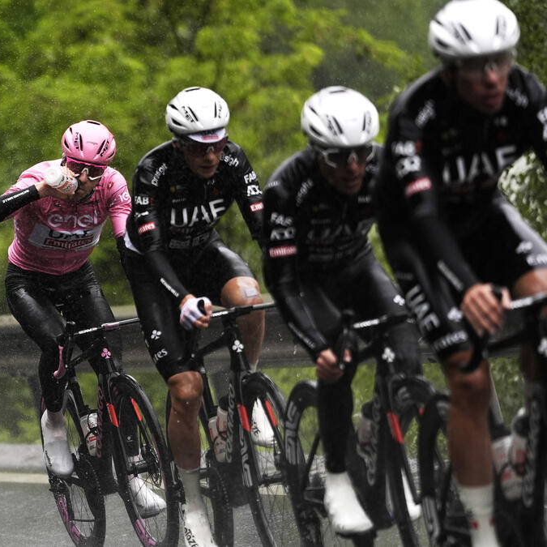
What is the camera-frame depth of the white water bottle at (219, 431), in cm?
1326.6
